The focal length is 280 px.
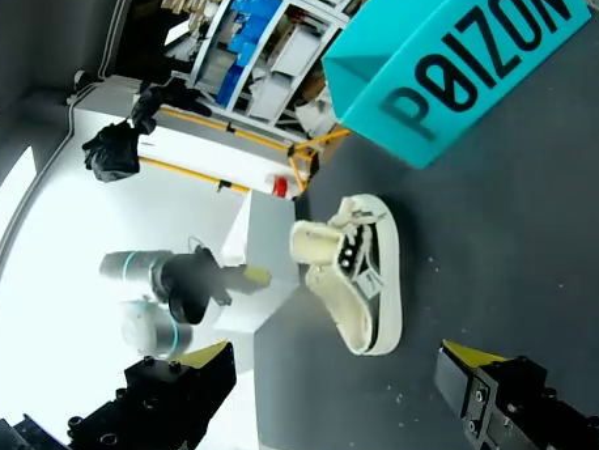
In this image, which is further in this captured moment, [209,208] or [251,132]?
[251,132]

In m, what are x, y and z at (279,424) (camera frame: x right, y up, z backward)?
(-0.071, -0.510, -0.579)

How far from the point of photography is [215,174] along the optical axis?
8.410 feet

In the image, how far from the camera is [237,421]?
51.57 inches

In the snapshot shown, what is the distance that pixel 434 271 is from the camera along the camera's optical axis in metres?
0.316

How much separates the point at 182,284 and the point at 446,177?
0.421 meters

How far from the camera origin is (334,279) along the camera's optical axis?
37.6 centimetres

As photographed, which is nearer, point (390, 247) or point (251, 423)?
point (390, 247)

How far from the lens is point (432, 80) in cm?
26.8

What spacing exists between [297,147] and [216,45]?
1402mm

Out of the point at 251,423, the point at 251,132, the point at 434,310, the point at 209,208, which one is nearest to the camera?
the point at 434,310

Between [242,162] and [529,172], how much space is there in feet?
8.068

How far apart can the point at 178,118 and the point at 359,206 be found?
2.243 meters

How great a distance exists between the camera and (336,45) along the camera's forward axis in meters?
0.477

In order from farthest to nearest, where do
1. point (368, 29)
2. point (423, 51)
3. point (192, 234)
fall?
1. point (192, 234)
2. point (368, 29)
3. point (423, 51)

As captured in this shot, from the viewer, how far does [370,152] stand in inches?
21.06

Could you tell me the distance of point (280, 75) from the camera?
2.168m

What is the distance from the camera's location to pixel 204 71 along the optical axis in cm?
242.4

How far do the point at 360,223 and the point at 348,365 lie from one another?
23.8cm

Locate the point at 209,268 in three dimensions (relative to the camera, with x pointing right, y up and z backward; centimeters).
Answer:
(-14.4, -6.7, -42.0)

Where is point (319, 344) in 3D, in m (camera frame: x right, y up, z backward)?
(0.036, -0.236, -0.511)

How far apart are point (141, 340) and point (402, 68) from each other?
1.871 feet

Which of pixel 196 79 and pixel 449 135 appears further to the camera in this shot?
pixel 196 79
